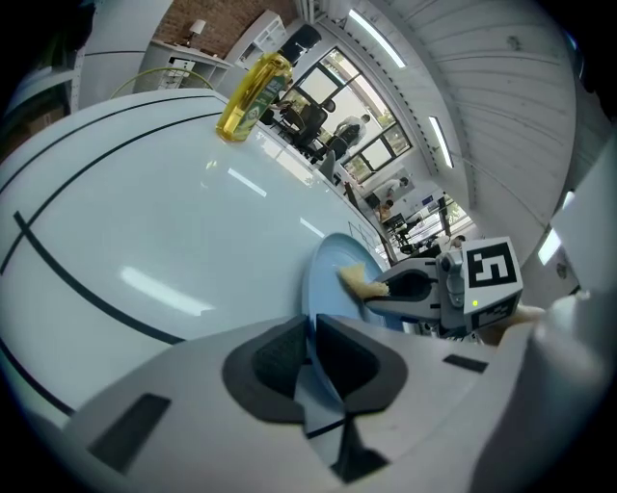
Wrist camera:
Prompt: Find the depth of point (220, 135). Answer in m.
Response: About 0.181 meters

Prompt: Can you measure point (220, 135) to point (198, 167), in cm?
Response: About 10.1 centimeters

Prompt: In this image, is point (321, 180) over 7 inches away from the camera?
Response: Yes

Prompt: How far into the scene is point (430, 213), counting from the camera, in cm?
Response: About 421.3 centimeters

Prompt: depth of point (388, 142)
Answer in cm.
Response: About 345.4 centimeters

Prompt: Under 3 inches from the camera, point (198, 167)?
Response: No

